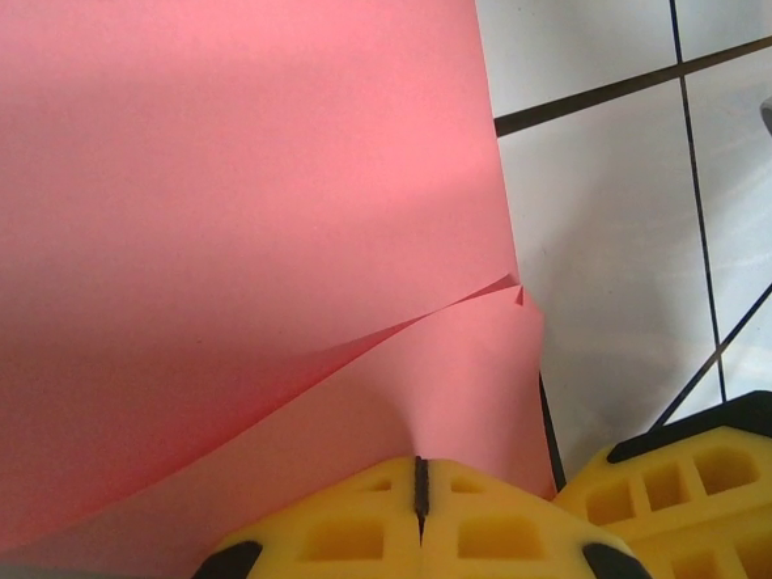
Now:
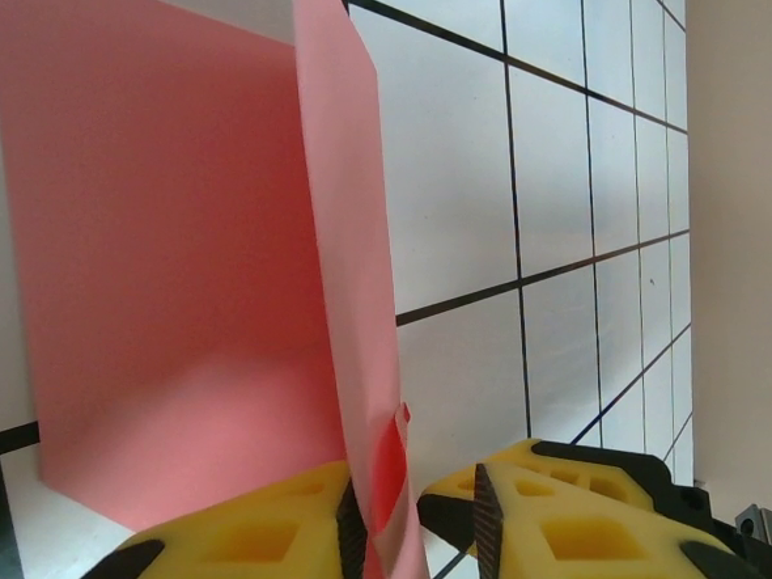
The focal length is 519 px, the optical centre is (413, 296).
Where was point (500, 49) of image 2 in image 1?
out of view
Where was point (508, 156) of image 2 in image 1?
out of view
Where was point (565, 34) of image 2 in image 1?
out of view
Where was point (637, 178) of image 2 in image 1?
out of view
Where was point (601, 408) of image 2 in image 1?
out of view
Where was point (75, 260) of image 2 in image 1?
out of view
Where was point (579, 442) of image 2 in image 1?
[771, 294]
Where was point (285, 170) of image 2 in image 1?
out of view
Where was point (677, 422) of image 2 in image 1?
out of view
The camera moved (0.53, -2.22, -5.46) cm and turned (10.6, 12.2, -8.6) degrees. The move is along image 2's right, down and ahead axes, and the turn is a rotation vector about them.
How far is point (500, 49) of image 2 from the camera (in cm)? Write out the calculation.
Same point in image 1: out of view, so can't triangulate
Depth ≈ 22.4 cm
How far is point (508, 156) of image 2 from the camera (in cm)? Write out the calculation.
Same point in image 1: out of view, so can't triangulate
Depth ≈ 23.1 cm
